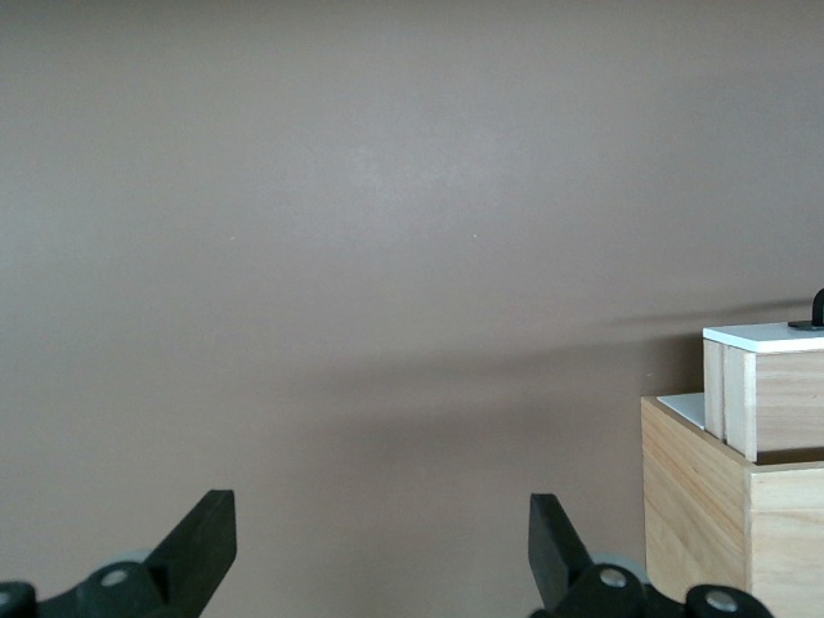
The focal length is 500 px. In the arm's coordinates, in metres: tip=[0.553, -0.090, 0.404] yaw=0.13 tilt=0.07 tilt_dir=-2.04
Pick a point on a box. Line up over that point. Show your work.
Box: pixel (737, 522)
Spot straight below the gripper: (422, 314)
Error right in the picture ≈ 0.261 m
Error up in the picture ≈ -0.149 m
Picture right, in the arm's axes = (cos(yaw), sin(yaw)) = (cos(0.13), sin(0.13)) = (0.992, 0.130)
Picture up, in the arm's axes = (-sin(yaw), cos(yaw)) = (-0.130, 0.992)
Move = error right · picture right + error up · picture up = 0.261 · (0.992, 0.130) + (-0.149) · (-0.130, 0.992) = (0.278, -0.114) m
Goal = tip + move = (0.553, -0.090) + (0.278, -0.114) = (0.831, -0.204) m
Distance to move = √(0.278² + (-0.114)²) = 0.300 m
Lined up before moving (within 0.02 m)? 0.300 ≥ 0.02, so no
